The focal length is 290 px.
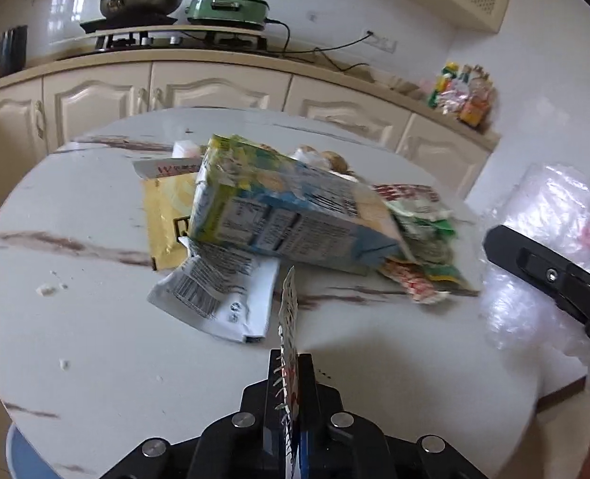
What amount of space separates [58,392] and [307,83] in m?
0.861

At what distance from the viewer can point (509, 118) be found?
821 millimetres

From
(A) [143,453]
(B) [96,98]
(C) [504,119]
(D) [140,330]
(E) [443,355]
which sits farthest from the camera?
(C) [504,119]

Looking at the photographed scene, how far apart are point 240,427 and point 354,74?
137.8 cm

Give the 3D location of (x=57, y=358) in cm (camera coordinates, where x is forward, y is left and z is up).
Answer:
(9.9, 11.3, -5.2)

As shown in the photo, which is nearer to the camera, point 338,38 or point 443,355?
point 443,355

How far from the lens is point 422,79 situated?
126.3cm

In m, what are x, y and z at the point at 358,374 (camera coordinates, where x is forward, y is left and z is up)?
(0.141, -0.034, -0.069)

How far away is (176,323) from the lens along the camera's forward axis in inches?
5.34

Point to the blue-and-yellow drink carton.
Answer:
(288, 212)

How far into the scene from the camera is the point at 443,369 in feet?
0.512

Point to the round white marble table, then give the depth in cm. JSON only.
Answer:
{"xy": [99, 358], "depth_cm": 10.8}

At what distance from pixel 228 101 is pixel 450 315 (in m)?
0.781

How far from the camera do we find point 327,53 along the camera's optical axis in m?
1.164

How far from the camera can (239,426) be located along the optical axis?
0.069m

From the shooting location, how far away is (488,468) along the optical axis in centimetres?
10.6

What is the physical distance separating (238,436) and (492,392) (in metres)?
0.181

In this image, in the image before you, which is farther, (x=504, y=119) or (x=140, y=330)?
(x=504, y=119)

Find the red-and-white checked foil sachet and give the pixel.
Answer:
(289, 316)

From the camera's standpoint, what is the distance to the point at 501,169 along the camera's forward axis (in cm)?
88.0
